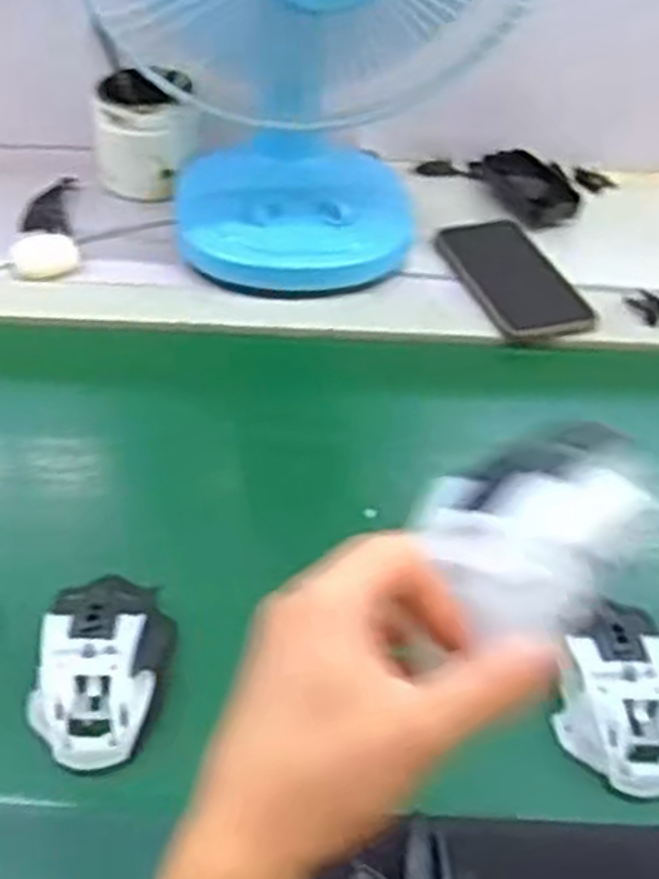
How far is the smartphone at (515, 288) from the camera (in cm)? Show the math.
Edges: (435, 234), (594, 327)
Actual size across the line of sight ~ 14.9 cm
Size in pixels = sqrt((594 - 435)**2 + (327 - 234)**2) = 184 px
Focal length ~ 1030 px
Distance = focal length * actual size / size in pixels = 1030 * 14.9 / 184 = 83.4 cm
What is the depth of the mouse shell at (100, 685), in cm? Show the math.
Edges: (101, 576), (100, 771)
Actual size across the line of sight ~ 10.4 cm
Size in pixels = sqrt((101 - 100)**2 + (771 - 576)**2) = 195 px
Distance = focal length * actual size / size in pixels = 1030 * 10.4 / 195 = 54.9 cm
